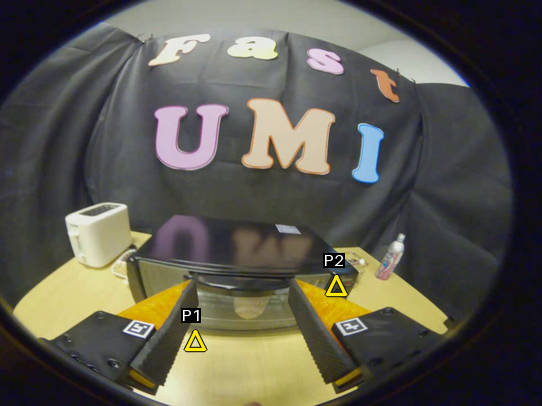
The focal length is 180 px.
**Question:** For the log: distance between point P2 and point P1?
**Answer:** Around 268 millimeters

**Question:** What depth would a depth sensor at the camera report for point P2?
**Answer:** Around 234 millimeters

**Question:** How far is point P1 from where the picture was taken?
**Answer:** Around 223 millimeters

